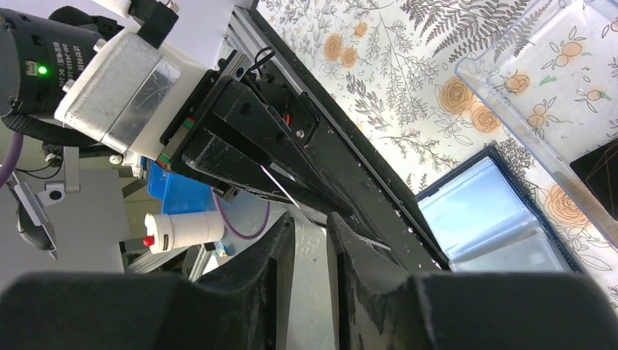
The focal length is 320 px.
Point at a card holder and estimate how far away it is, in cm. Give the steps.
Location: (494, 235)
Opposite edges: (450, 266), (535, 207)
Size in the image = sqrt((535 - 450)^2 + (266 - 207)^2) = 103 px
Physical size ≈ 10.0 cm
Distance = focal length * physical size / size in the image = 320 * 10.0 / 103 = 31.1 cm
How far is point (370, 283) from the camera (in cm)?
6.8
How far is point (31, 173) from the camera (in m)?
0.724
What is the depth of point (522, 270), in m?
0.281
